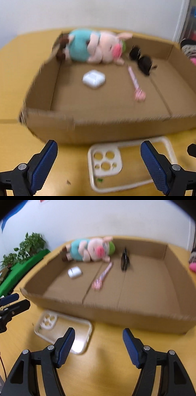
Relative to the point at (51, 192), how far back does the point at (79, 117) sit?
0.097 meters
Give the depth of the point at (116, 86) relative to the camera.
0.299 meters
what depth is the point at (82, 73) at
0.330 meters
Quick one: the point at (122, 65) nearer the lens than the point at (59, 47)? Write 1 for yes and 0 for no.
0
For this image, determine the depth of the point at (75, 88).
0.283 meters
